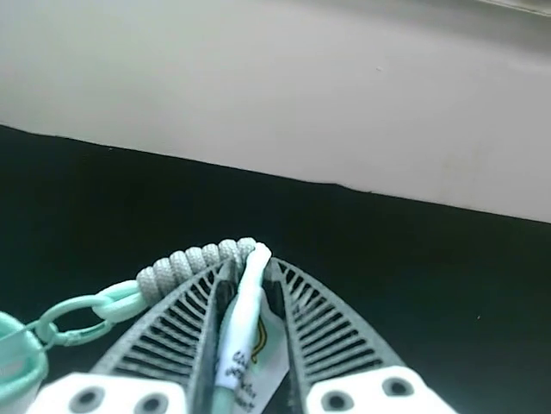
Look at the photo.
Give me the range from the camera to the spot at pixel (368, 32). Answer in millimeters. 359 mm
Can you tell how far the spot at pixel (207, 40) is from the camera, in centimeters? 36.5 cm
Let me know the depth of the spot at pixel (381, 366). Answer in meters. 0.085 m
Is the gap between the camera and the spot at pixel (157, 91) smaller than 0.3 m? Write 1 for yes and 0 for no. 0
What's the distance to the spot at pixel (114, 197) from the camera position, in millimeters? 434 mm
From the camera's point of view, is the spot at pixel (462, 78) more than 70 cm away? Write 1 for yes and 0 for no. 0
